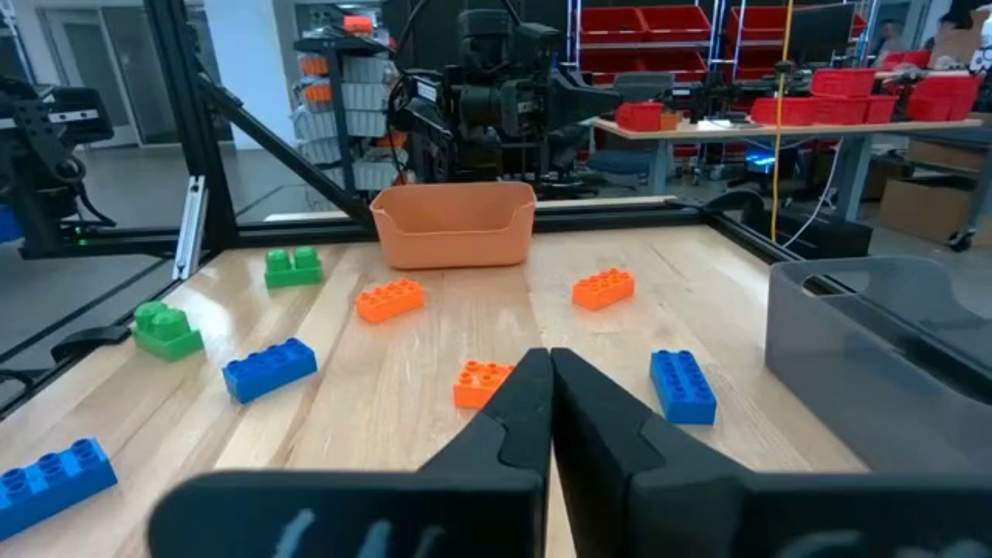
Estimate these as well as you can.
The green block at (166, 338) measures 4.2 cm across.
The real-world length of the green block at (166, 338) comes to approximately 6.4 cm.
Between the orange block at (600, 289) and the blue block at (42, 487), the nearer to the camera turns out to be the blue block.
